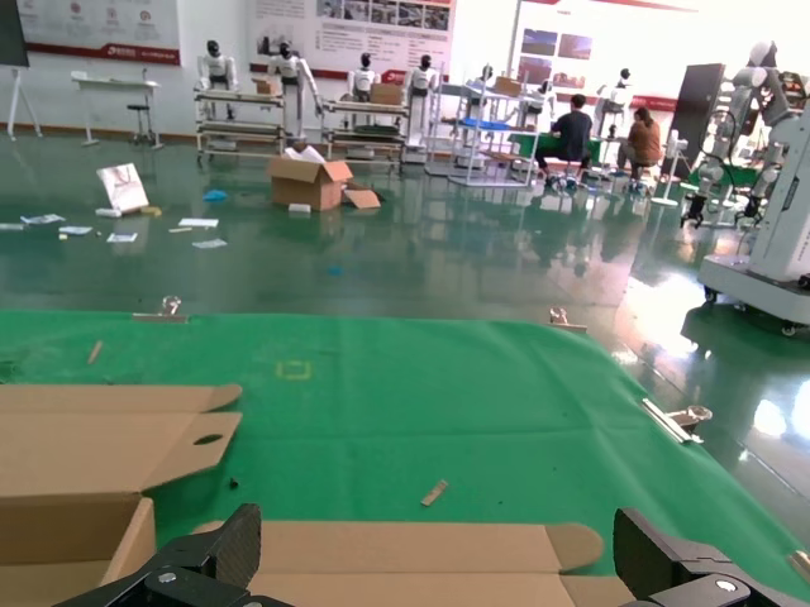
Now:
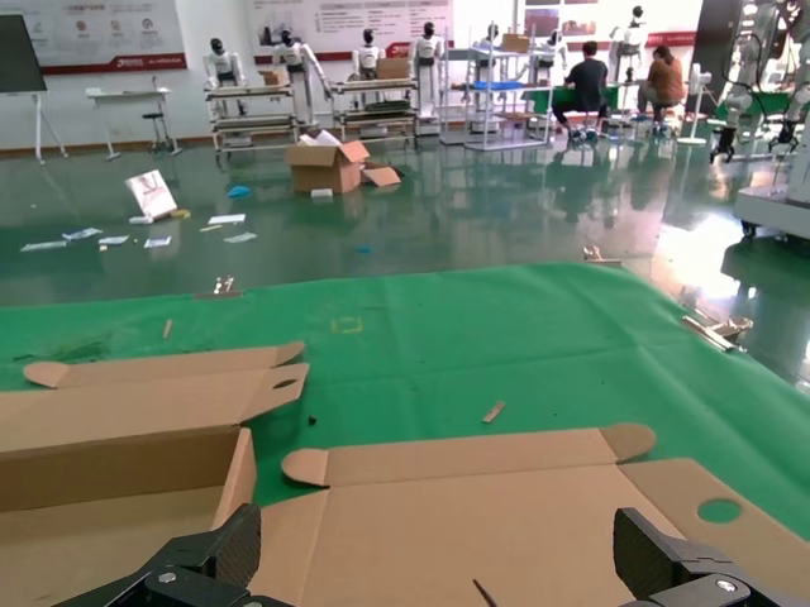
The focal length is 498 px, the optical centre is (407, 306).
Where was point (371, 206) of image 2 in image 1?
[348, 227]
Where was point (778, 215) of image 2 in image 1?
[739, 285]
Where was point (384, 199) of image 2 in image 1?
[362, 221]
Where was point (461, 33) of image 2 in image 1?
[456, 70]
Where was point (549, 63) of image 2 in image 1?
[538, 110]
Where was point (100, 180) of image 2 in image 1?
[72, 165]
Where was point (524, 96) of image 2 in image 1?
[511, 138]
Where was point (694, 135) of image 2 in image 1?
[667, 197]
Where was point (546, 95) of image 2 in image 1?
[531, 140]
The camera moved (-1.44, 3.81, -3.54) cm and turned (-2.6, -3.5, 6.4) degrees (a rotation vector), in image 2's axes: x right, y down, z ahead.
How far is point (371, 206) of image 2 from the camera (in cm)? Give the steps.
Same point in image 1: (348, 227)
Lens distortion: small
Corrected for the turn = (348, 227) rotated by (2.6, 3.5, -6.4) degrees = (369, 210)
Disparity in y = 210 − 206 = 4 px, too small to triangulate
Depth by eye ≈ 399.1 cm
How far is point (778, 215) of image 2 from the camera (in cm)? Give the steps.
Same point in image 1: (739, 285)
Lens distortion: small
Corrected for the turn = (739, 285) rotated by (2.6, 3.5, -6.4) degrees = (781, 220)
Disparity in y = 220 − 215 = 5 px, too small to triangulate
Depth by eye ≈ 288.8 cm
